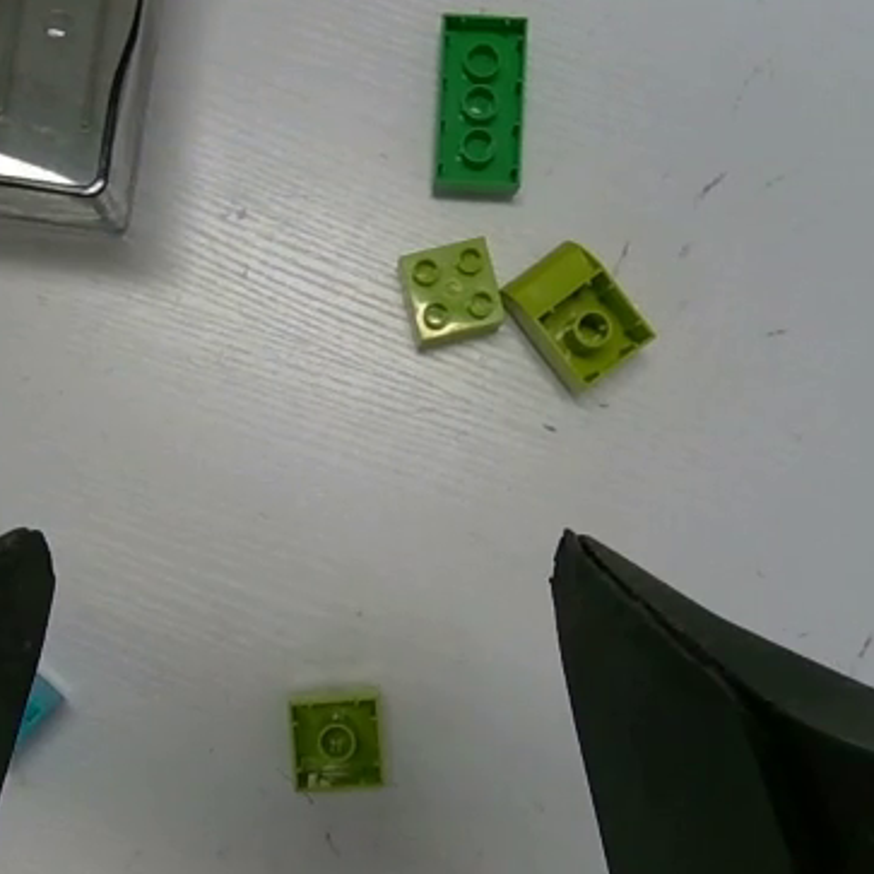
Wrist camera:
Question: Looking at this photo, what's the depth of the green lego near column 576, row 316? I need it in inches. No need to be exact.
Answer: 13 inches.

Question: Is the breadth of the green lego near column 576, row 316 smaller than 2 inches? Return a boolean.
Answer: True

